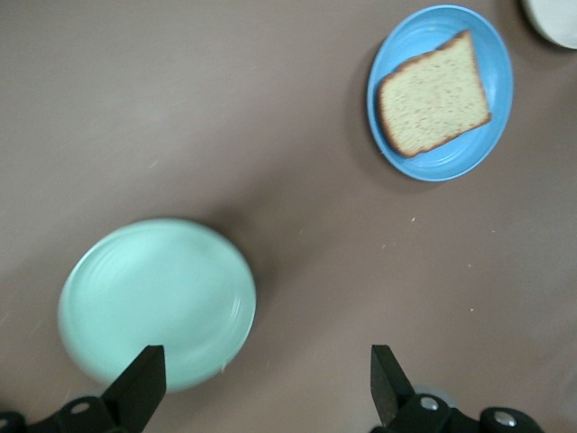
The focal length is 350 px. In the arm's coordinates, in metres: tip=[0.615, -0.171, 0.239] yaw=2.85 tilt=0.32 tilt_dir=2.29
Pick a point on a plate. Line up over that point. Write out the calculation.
Plate: pixel (407, 55)
Spot straight below the gripper: (223, 221)
Offset right in the image ≈ 0.229 m
Offset up in the image ≈ 0.186 m
Image right, in the arm's axes = (cos(yaw), sin(yaw)) = (cos(2.85), sin(2.85)) = (-0.958, 0.287)
Image up, in the arm's axes = (-sin(yaw), cos(yaw)) = (-0.287, -0.958)
Move = offset right * image right + offset up * image up = 0.229 * (-0.958, 0.287) + 0.186 * (-0.287, -0.958) = (-0.273, -0.112) m
Target = tip + move = (0.615, -0.171) + (-0.273, -0.112) = (0.342, -0.283) m
Length of the move = sqrt((-0.273)^2 + (-0.112)^2) = 0.295 m
Already lined up (within 0.02 m)? 0.295 >= 0.02, so no
